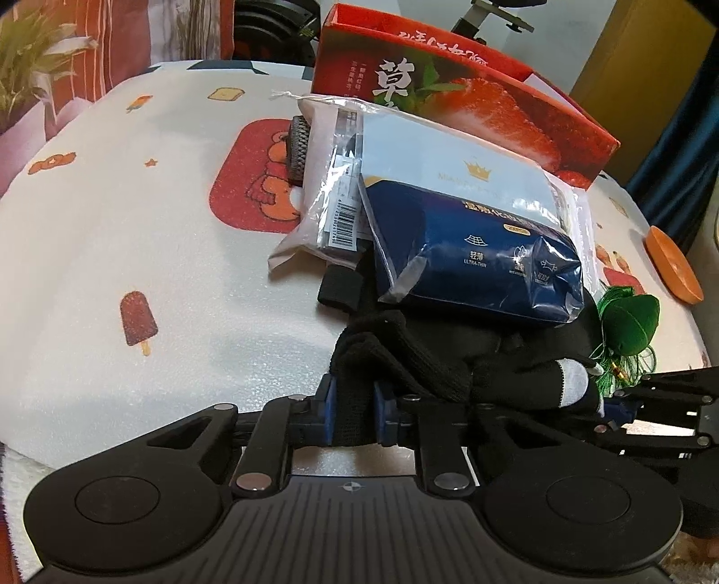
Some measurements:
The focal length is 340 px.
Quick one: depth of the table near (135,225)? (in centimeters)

20.2 centimeters.

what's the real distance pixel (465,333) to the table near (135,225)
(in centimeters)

23.5 centimeters.

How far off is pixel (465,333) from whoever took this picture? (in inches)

7.1 inches.

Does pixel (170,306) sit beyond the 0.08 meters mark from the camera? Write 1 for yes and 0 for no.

1

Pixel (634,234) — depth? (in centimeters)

40.9 centimeters.

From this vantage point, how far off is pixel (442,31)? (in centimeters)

33.2 centimeters.

